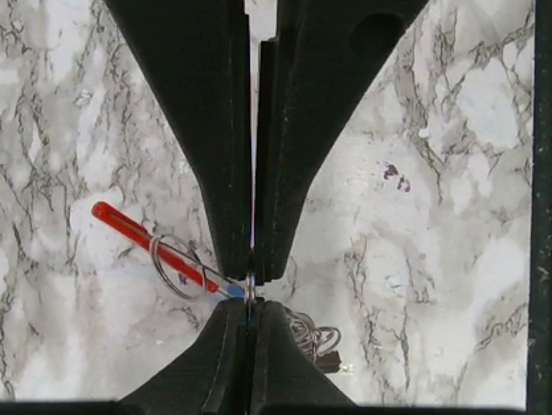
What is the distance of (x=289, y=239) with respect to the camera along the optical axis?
0.401ft

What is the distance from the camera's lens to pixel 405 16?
0.243 ft

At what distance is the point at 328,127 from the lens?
0.308 feet

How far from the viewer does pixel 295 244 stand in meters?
0.30

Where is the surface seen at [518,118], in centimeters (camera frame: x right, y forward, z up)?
(15.4, 33.4, 5.6)

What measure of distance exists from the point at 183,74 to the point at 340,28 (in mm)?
25

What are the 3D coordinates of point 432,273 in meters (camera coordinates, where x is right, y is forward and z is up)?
(0.094, 0.309, -0.040)

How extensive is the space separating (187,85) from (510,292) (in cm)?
28.8

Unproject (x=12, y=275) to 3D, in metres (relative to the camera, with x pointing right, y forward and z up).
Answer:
(-0.143, 0.277, -0.037)

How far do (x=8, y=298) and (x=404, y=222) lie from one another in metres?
0.23

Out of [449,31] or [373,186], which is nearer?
[373,186]

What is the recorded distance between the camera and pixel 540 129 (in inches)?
13.24

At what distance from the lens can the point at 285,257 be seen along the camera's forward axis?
0.13m

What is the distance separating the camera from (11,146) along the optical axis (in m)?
0.29

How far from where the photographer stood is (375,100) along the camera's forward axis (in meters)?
0.32

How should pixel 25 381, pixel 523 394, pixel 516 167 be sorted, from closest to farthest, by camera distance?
pixel 25 381
pixel 523 394
pixel 516 167

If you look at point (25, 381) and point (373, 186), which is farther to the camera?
point (373, 186)

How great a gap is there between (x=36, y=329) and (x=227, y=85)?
0.790 feet

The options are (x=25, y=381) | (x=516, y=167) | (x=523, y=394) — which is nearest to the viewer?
(x=25, y=381)

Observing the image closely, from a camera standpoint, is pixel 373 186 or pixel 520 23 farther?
pixel 520 23

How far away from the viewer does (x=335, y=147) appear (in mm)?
314

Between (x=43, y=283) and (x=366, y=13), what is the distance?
25.7cm

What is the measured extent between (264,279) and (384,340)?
7.35 inches
